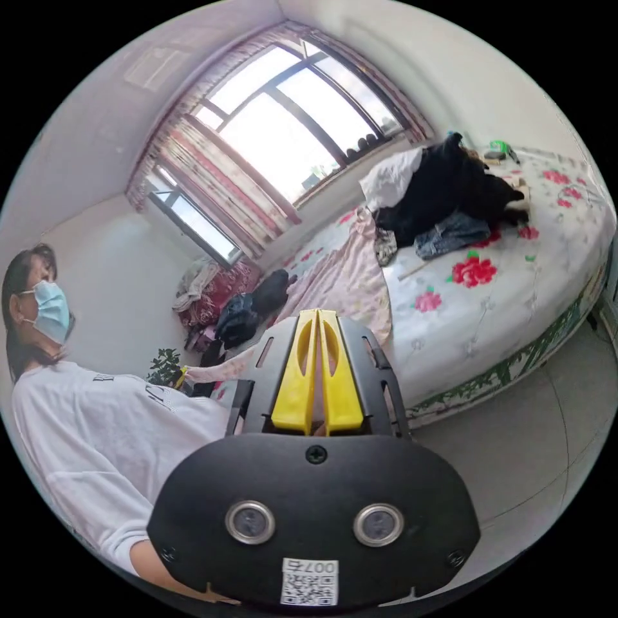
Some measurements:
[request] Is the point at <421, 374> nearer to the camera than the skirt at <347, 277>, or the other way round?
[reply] the point at <421, 374>
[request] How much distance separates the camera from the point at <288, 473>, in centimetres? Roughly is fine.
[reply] 4cm
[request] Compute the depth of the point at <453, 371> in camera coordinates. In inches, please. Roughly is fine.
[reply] 12in
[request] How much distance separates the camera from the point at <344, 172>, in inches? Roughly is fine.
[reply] 57in
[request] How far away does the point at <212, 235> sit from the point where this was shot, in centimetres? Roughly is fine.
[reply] 189cm
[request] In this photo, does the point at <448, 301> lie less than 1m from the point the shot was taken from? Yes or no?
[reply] yes
